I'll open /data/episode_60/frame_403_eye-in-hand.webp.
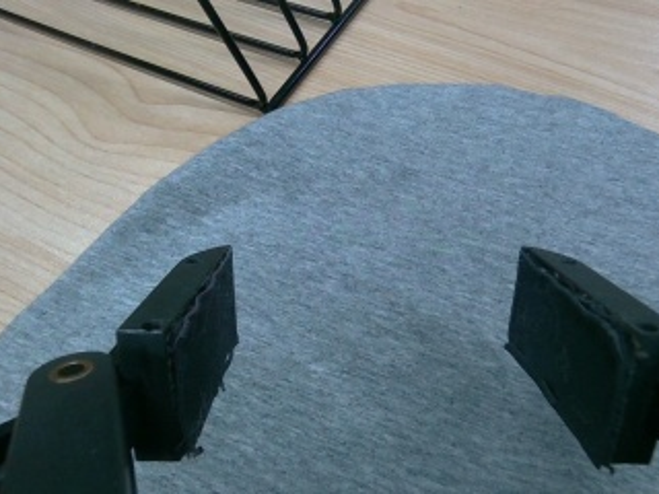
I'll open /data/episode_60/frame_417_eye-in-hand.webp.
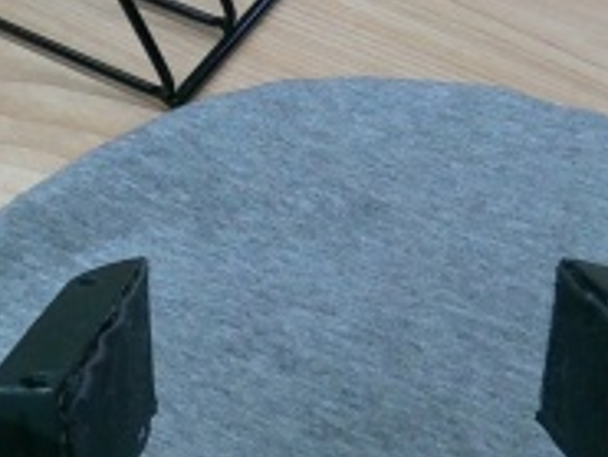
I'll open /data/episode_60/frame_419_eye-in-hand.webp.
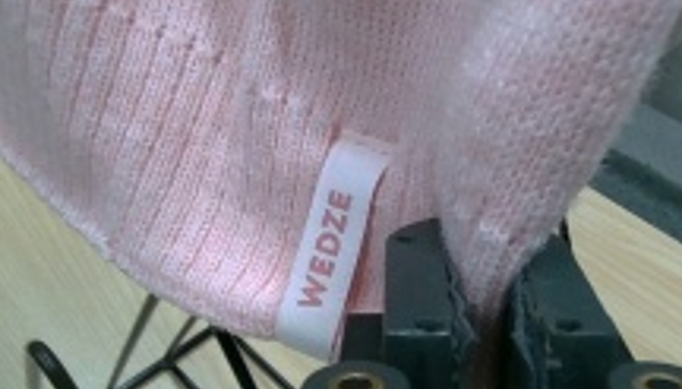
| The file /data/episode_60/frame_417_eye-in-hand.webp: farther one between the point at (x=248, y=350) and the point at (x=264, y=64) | The point at (x=264, y=64). |
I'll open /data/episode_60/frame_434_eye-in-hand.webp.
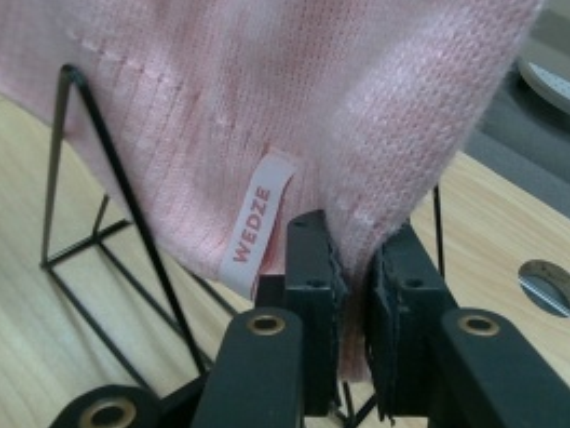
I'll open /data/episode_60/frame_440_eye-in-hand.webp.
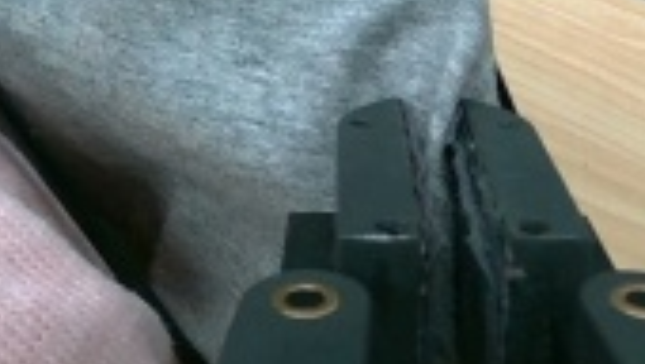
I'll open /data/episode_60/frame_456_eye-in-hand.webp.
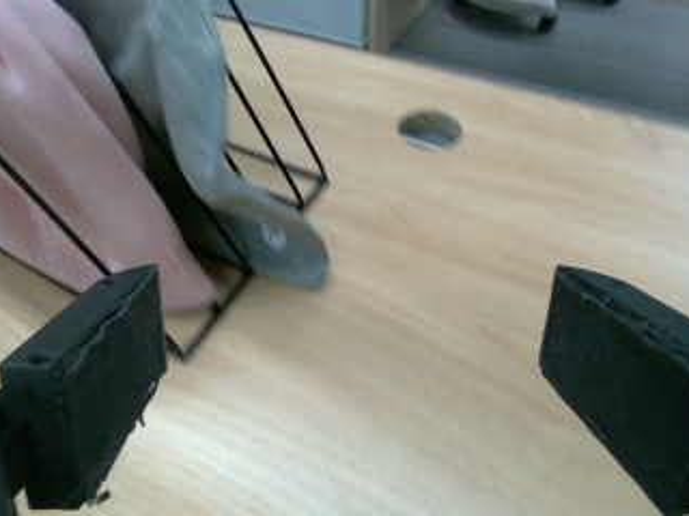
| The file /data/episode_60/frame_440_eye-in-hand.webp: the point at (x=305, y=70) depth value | 10.4 cm. |
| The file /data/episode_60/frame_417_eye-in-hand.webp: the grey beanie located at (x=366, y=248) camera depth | 17.4 cm. |
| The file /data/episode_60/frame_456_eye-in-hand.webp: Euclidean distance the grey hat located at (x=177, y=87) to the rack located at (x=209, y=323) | 13.1 cm. |
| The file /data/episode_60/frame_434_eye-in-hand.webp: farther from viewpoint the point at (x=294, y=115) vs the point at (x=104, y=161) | The point at (x=104, y=161). |
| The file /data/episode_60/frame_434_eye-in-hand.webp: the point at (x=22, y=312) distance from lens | 26.3 cm. |
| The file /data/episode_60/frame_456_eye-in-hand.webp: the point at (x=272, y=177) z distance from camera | 33.4 cm. |
